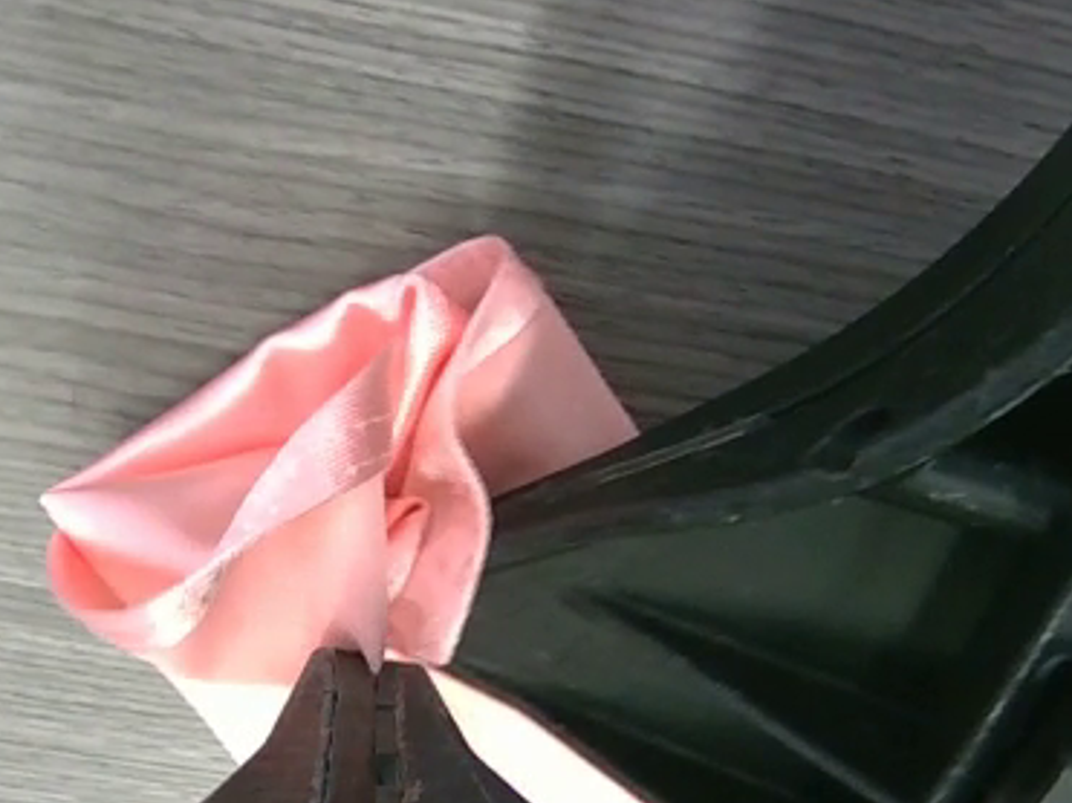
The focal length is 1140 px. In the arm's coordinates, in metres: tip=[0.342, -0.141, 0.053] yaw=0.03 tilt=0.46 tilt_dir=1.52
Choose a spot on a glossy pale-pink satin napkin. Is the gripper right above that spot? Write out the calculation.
Glossy pale-pink satin napkin: pixel (299, 509)
Where the gripper would land: (362, 558)
Error right in the image ≈ -0.008 m
Error up in the image ≈ 0.022 m
Image right, in the arm's axes = (cos(yaw), sin(yaw)) = (cos(0.03), sin(0.03)) = (1.000, 0.030)
Image up, in the arm's axes = (-sin(yaw), cos(yaw)) = (-0.030, 1.000)
Move = error right · image right + error up · image up = -0.008 · (1.000, 0.030) + 0.022 · (-0.030, 1.000) = (-0.009, 0.022) m
Goal = tip + move = (0.342, -0.141) + (-0.009, 0.022) = (0.333, -0.119) m
Distance to move = √((-0.009)² + 0.022²) = 0.024 m
Lined up (within 0.02 m)? 0.024 ≥ 0.02, so no
